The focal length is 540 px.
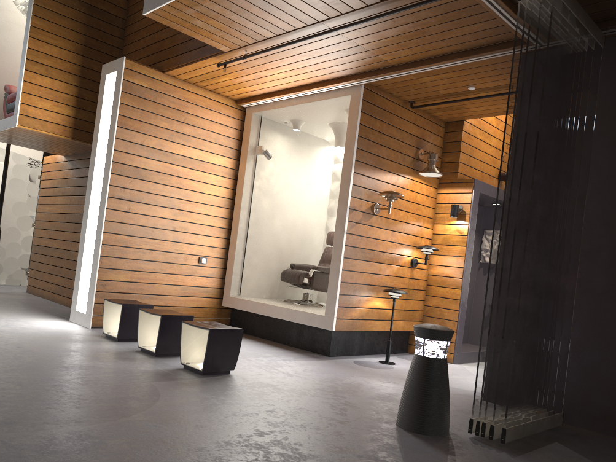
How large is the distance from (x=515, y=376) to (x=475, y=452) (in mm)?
561

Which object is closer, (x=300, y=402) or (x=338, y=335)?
(x=300, y=402)

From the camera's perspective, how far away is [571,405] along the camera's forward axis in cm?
419

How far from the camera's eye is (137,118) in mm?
6352

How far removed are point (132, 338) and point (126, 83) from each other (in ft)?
9.46

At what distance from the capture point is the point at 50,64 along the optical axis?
6791 millimetres

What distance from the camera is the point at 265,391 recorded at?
408 centimetres

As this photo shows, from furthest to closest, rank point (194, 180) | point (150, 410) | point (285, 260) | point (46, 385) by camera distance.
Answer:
point (285, 260) → point (194, 180) → point (46, 385) → point (150, 410)

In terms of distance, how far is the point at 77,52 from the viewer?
7018 millimetres

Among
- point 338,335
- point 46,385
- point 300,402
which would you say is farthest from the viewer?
point 338,335

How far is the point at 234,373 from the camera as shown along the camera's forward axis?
4590 mm

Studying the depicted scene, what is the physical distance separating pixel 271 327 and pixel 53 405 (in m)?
3.83

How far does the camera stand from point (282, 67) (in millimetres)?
5905

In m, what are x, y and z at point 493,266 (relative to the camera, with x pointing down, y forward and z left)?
(0.24, 3.61, -1.23)

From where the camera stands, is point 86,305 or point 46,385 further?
point 86,305

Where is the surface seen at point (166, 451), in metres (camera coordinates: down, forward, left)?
(1.07, 2.60, 0.69)

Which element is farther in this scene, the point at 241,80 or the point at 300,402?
the point at 241,80

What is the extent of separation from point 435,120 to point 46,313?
552cm

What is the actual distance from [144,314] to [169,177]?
6.88ft

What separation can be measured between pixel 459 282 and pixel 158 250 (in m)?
3.73

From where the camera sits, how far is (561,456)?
3.30 m

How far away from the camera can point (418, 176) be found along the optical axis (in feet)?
22.4

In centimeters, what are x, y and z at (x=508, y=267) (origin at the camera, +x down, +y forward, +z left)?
(24, 357, -132)
